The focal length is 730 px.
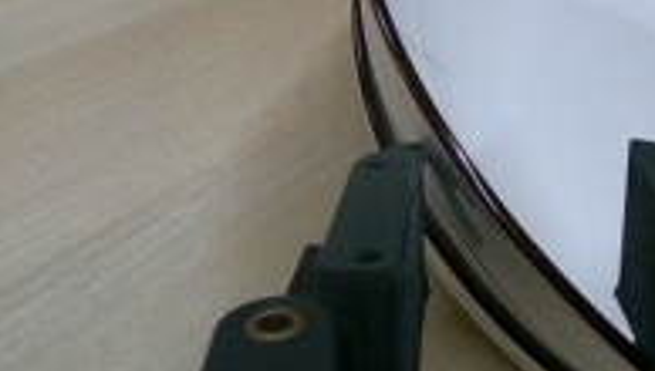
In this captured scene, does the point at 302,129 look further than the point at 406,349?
Yes

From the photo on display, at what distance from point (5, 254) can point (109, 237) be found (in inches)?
0.68

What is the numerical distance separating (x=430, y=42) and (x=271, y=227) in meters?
0.058

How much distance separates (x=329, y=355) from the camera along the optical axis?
0.063 metres

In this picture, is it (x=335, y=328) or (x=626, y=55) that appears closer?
(x=335, y=328)

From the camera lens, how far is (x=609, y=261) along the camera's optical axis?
17.2cm

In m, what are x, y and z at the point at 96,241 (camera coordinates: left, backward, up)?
(0.042, -0.149, -0.010)

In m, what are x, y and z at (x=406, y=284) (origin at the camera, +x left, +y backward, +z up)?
(-0.008, -0.075, -0.010)

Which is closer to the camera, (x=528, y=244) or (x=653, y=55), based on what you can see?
(x=528, y=244)

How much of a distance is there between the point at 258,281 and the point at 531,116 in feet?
0.269

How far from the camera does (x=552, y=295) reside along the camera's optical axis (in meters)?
0.100

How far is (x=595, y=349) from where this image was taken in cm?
10.1

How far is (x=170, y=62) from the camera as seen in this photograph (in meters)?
0.173

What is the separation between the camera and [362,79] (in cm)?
14.5

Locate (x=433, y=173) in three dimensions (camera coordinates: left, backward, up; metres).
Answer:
(-0.017, -0.116, 0.002)

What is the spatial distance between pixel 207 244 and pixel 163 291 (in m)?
0.013

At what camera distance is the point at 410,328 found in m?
0.078

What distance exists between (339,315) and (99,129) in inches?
3.99

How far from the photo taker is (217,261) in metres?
0.153

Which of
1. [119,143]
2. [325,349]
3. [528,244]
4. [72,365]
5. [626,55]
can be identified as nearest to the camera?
[325,349]

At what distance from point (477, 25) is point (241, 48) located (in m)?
0.060

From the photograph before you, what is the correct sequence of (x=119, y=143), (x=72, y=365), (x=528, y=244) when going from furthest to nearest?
(x=119, y=143), (x=72, y=365), (x=528, y=244)

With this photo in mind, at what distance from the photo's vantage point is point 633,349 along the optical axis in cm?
9.7
